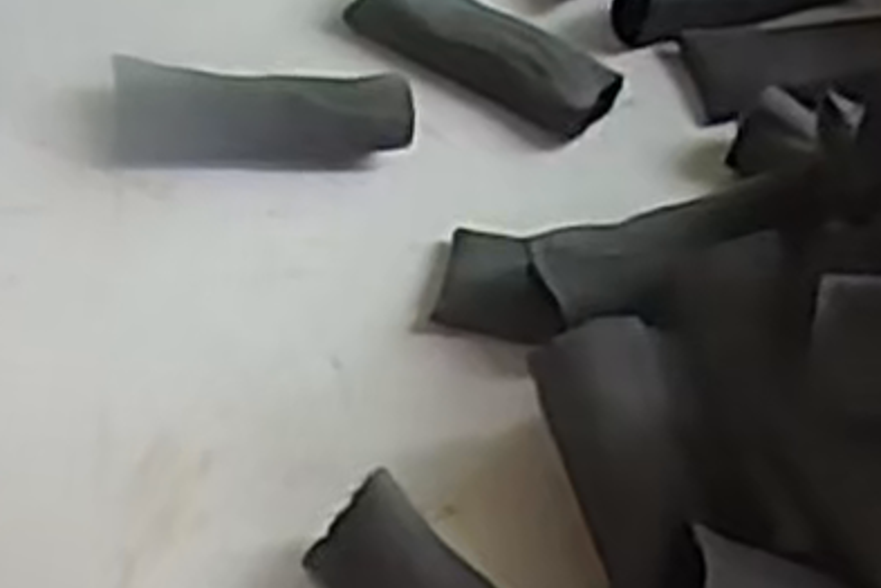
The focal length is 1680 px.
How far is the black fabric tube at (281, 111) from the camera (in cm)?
60.1
